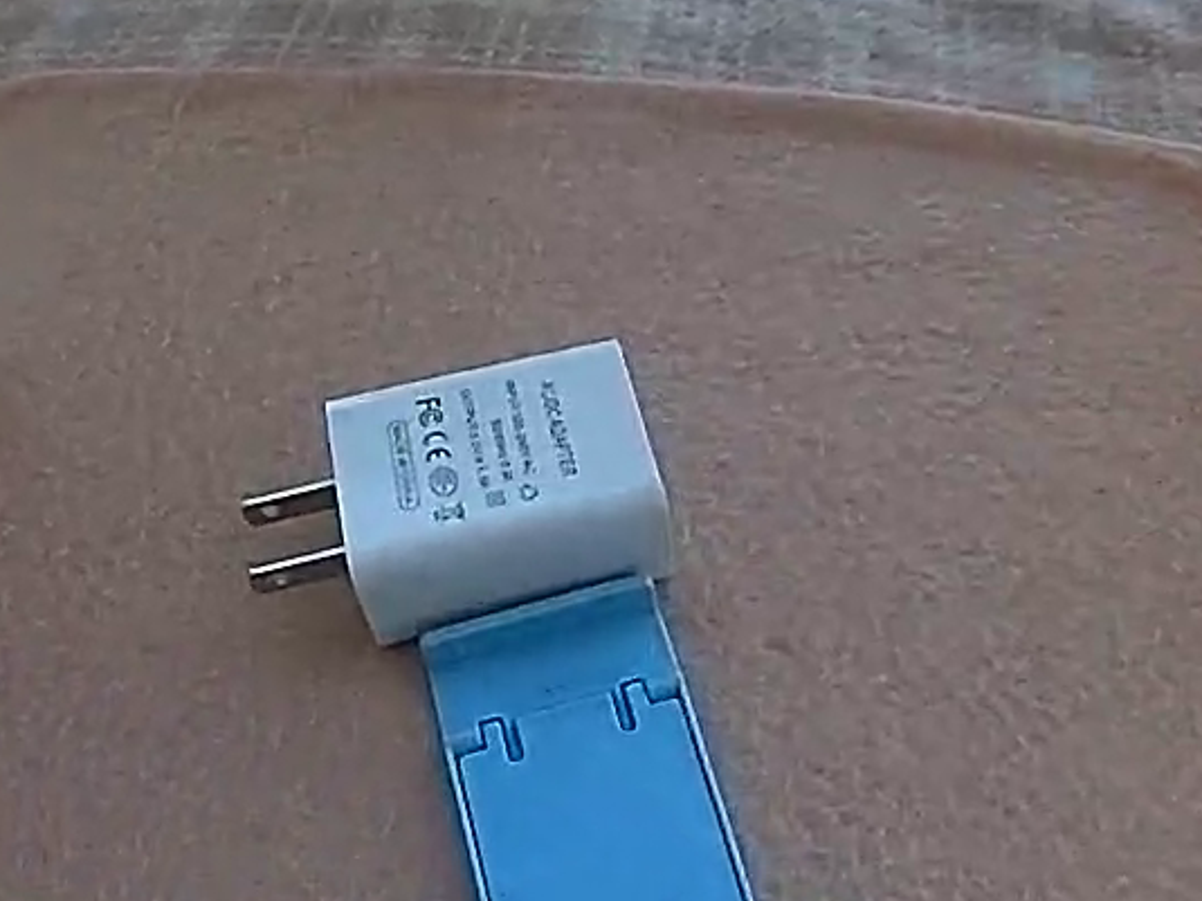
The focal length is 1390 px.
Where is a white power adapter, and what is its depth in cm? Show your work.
Pixel: (513, 484)
Edges: (419, 380), (476, 614)
Size in the image = sqrt((476 - 419)**2 + (614 - 380)**2) = 241 px
Actual size ~ 3.7 cm
Depth = focal length * actual size / size in the image = 1390 * 3.7 / 241 = 21.3 cm
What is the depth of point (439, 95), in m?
0.275
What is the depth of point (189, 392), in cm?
24.4
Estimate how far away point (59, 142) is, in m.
0.285
